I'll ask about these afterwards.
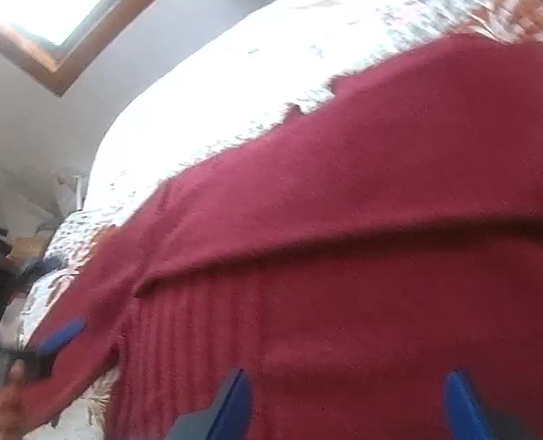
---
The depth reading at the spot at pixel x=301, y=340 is 233 mm.
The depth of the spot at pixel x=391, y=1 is 822 mm.
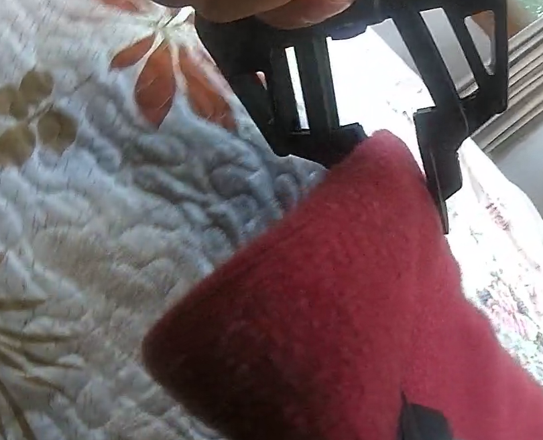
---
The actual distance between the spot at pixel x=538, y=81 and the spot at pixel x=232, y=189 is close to 1739 mm.
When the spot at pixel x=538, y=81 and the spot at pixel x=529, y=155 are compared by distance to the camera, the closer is the spot at pixel x=538, y=81.
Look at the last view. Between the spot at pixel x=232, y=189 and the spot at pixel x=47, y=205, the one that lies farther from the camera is the spot at pixel x=232, y=189.
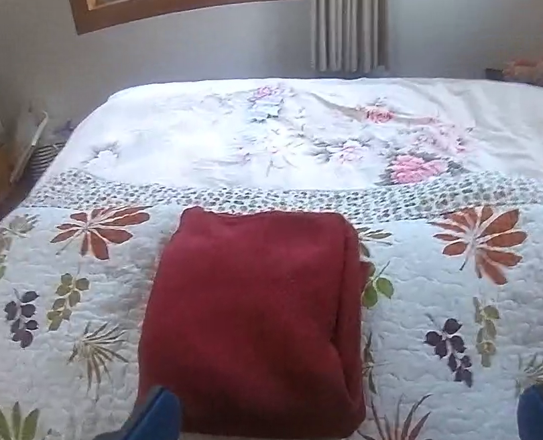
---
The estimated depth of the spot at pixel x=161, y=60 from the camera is 2133 mm.
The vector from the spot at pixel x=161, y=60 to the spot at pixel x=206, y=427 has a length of 2223 mm.
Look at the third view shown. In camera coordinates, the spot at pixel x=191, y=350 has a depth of 275 mm.
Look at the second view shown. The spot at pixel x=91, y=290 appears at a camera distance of 169 mm.
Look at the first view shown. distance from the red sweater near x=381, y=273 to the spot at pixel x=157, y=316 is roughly 206 mm
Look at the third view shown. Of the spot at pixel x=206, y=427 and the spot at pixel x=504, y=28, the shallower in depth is the spot at pixel x=206, y=427.
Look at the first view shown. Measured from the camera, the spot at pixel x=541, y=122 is 217 mm away.
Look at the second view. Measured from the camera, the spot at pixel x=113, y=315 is 169 mm away.
